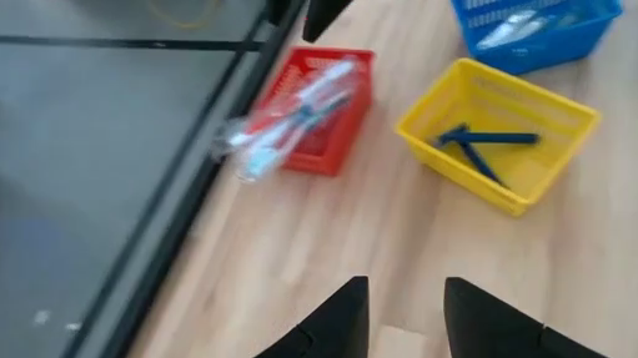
fingertip advance needed to reach the yellow tray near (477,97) (inches): 14.2
claw alignment to the yellow tray (inches; positive means right and up): [4.0, 1.5]
